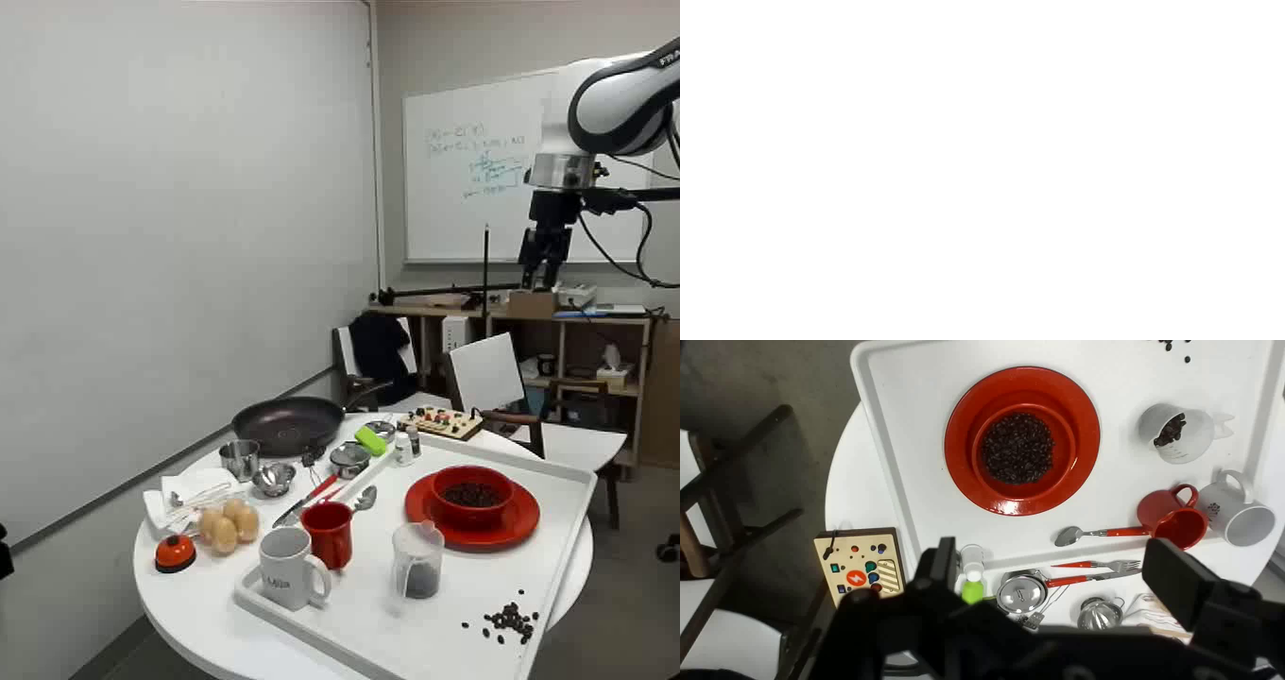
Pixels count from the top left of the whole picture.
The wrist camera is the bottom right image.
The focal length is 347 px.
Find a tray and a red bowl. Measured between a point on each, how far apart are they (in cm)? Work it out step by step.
Tray: at (1120, 481), depth ≈ 64.4 cm
Red bowl: at (1066, 452), depth ≈ 57.8 cm
Gap in the image plane ≈ 12.5 cm
Depth gap = 64.4 - 57.8 = 6.6 cm
Straight-line distance = √(gap in the image plane² + depth gap²) = √(12.5² + 6.6²) = 14.1 cm
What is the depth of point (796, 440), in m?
1.430
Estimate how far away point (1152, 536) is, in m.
0.636
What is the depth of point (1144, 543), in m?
0.715
